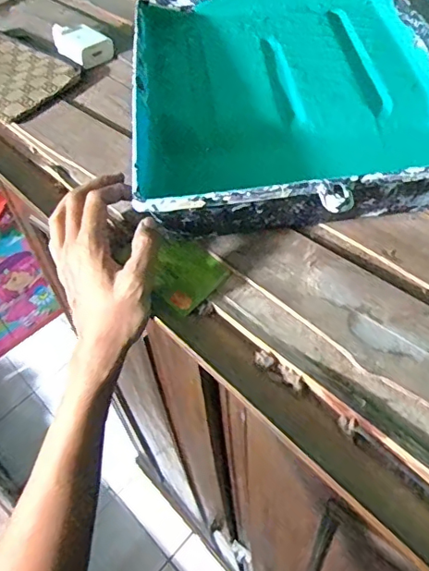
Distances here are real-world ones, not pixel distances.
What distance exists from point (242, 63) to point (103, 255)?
0.287m

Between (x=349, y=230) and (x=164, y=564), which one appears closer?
(x=349, y=230)

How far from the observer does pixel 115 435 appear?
2.190 m

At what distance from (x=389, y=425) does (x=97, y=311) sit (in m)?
0.212

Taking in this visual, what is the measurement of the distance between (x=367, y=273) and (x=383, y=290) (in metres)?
0.019

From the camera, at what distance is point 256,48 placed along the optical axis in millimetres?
550

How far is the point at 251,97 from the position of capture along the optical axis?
1.665ft

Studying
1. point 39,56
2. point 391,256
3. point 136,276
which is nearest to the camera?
point 136,276

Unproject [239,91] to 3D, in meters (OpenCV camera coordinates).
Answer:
(0.026, -0.201, 0.513)

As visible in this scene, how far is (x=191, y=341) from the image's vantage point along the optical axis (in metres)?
0.401

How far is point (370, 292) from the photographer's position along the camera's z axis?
39.1cm

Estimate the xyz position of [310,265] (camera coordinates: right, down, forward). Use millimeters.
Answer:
(75, -17, 408)

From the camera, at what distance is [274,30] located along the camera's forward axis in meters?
0.563

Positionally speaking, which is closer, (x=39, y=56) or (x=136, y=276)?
(x=136, y=276)

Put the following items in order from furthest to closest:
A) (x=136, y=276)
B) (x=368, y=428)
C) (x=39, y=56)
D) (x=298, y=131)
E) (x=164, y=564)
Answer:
1. (x=164, y=564)
2. (x=39, y=56)
3. (x=298, y=131)
4. (x=136, y=276)
5. (x=368, y=428)

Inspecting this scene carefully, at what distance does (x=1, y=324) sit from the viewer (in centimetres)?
247.0

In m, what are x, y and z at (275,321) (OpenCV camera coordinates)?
(0.044, 0.024, 0.389)

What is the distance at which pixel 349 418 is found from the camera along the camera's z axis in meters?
0.347

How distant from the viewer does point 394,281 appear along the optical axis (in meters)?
0.400

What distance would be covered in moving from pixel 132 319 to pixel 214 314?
6.2cm

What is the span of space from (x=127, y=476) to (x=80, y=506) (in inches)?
74.48

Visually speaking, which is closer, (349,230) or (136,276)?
(136,276)

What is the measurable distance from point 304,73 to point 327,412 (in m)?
0.346
